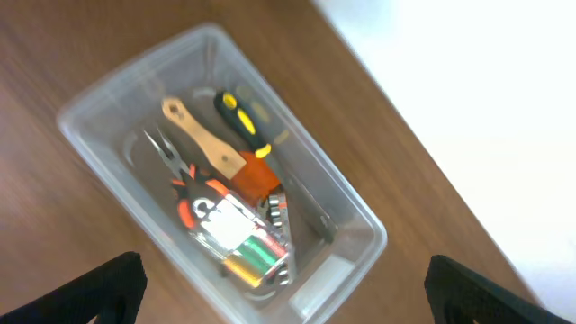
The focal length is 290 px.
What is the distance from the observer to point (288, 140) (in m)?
0.38

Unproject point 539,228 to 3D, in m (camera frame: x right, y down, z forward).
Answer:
(0.359, 0.095, 0.409)

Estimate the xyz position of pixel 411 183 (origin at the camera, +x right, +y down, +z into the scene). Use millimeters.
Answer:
(202, 36, 466)

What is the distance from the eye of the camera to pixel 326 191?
15.14 inches

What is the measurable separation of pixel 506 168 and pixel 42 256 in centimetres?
57.9

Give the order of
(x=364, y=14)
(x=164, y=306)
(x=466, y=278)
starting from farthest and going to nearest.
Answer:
(x=364, y=14) → (x=164, y=306) → (x=466, y=278)

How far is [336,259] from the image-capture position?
37.5cm

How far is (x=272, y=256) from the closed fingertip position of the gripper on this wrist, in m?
0.27

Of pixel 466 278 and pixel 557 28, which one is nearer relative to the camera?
pixel 466 278

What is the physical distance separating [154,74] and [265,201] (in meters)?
0.20

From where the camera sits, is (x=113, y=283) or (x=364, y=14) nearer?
(x=113, y=283)

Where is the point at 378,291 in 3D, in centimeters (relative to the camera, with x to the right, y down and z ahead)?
(13.5, 18.9, 42.1)

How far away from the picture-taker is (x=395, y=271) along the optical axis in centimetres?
43.3

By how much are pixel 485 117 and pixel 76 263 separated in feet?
1.71

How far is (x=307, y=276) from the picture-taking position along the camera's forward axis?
1.301ft

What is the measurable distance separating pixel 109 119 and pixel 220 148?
13.7cm

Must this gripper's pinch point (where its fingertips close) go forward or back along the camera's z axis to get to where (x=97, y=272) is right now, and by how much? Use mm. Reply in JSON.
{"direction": "back", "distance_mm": 19}

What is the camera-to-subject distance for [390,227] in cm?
44.3

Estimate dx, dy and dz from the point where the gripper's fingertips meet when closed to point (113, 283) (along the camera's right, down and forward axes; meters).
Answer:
(-0.046, -0.002, -0.017)

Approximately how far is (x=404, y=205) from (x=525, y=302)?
41.7cm

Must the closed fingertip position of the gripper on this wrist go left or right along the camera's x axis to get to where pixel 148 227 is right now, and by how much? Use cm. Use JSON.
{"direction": "left", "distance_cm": 12.8}

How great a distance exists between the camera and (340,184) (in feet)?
1.10

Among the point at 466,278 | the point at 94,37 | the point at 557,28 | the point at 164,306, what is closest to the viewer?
the point at 466,278

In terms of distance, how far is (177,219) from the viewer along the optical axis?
0.36 meters

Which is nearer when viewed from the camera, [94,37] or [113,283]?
[113,283]

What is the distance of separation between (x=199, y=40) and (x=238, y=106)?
9.6cm

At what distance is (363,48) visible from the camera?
1.495 ft
